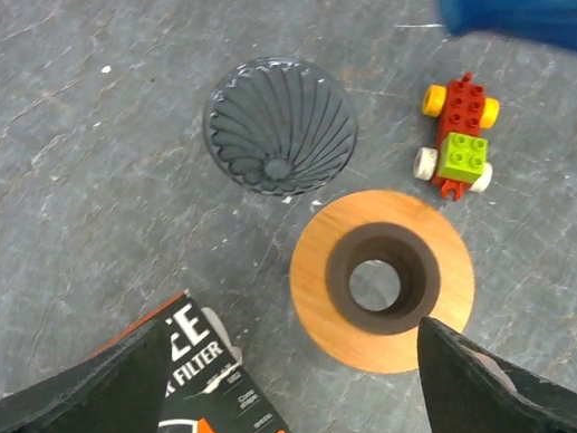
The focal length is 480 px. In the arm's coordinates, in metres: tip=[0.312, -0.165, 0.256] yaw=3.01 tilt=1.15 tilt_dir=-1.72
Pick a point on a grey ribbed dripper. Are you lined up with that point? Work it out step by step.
Grey ribbed dripper: pixel (281, 131)
Where the gripper would land, going straight down: (279, 373)
Error right in the picture ~ 0.001 m
Error up in the picture ~ 0.193 m
Picture right, in the arm's axes = (cos(yaw), sin(yaw)) = (cos(3.01), sin(3.01)) = (-0.991, 0.131)
Picture up, in the arm's axes = (-sin(yaw), cos(yaw)) = (-0.131, -0.991)
Move = error right * picture right + error up * picture up = 0.001 * (-0.991, 0.131) + 0.193 * (-0.131, -0.991) = (-0.026, -0.191) m
New position = tip + move = (0.312, -0.165) + (-0.026, -0.191) = (0.286, -0.356) m
Distance to move = sqrt((-0.026)**2 + (-0.191)**2) = 0.193 m
Lined up (within 0.02 m)? 0.193 >= 0.02, so no
